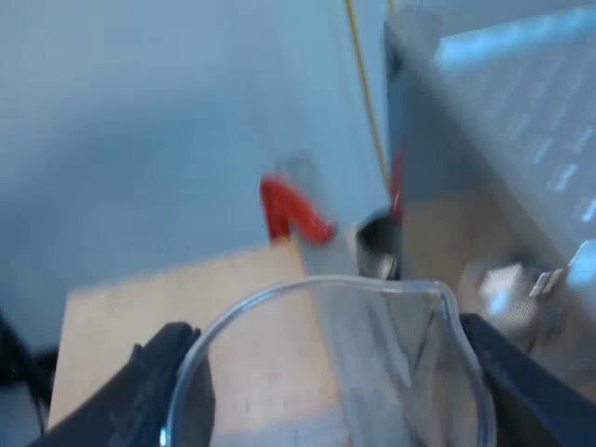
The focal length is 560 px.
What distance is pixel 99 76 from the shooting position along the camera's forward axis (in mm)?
982

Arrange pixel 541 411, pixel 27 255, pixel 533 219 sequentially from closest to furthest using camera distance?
1. pixel 541 411
2. pixel 533 219
3. pixel 27 255

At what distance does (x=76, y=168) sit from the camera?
1067mm

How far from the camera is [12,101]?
978 millimetres

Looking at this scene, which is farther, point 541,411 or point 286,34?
point 286,34

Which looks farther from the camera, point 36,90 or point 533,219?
point 36,90

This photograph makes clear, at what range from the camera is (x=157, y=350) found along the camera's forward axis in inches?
3.97

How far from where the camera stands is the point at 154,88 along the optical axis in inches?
39.90

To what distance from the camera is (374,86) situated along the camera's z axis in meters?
1.10

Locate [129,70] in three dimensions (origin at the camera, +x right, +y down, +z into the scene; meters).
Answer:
(-0.304, -0.291, 0.987)

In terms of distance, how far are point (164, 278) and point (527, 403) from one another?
65.8 centimetres

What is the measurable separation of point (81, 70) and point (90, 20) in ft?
0.29

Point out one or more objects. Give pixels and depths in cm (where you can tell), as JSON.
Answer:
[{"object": "wooden table", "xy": [168, 298], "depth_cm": 67.8}, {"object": "clear measuring glass", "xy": [372, 335]}, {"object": "espresso machine", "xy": [503, 130], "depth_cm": 26.8}]

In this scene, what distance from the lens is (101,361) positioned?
622 millimetres

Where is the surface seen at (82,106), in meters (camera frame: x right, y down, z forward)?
(-0.395, -0.232, 1.008)

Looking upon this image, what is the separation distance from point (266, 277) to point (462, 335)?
0.58 metres

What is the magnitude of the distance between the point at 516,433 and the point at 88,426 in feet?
0.20

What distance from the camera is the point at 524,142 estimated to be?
26.0 cm
